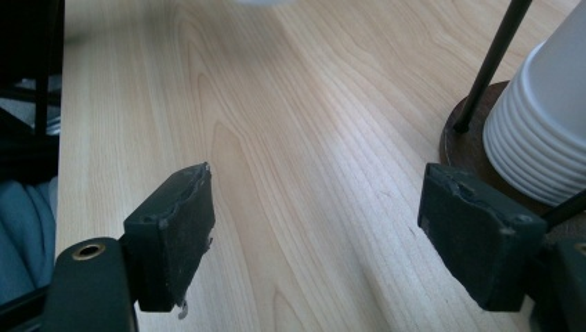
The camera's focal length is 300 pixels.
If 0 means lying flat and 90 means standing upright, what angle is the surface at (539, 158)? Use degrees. About 89 deg.
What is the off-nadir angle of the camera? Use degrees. About 31 deg.
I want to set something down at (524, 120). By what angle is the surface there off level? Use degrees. About 87 deg.
